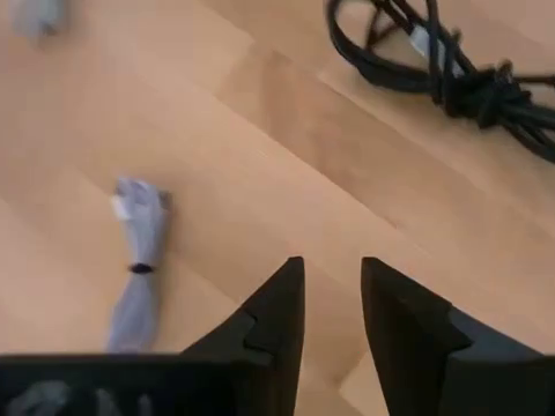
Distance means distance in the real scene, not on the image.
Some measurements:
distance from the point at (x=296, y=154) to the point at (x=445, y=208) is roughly 3.7 inches
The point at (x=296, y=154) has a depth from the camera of 9.0 inches.
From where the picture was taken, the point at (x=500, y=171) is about 8.1 inches away.
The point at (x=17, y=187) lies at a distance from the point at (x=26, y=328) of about 3.6 inches.
